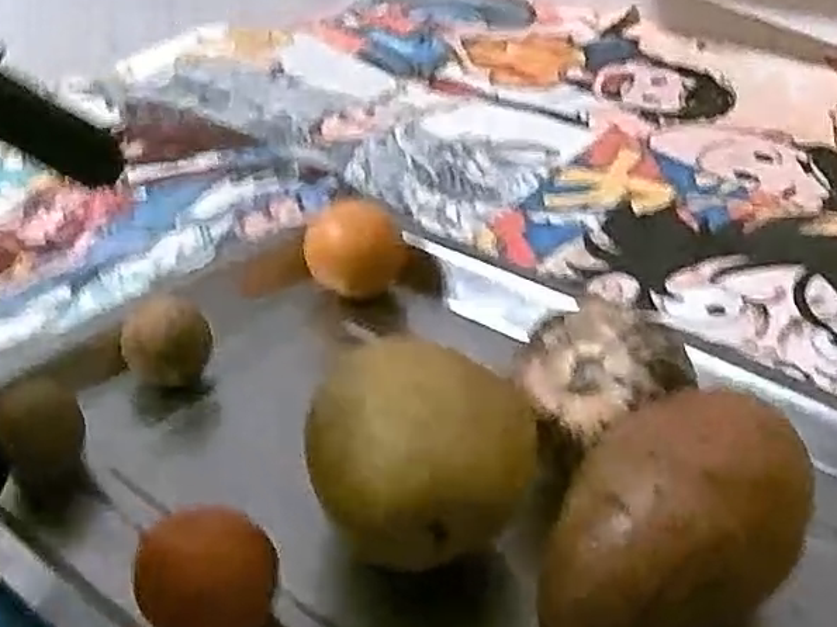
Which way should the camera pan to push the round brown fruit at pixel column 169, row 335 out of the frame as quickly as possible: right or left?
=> right
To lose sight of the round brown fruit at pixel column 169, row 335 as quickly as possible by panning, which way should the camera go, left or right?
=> right
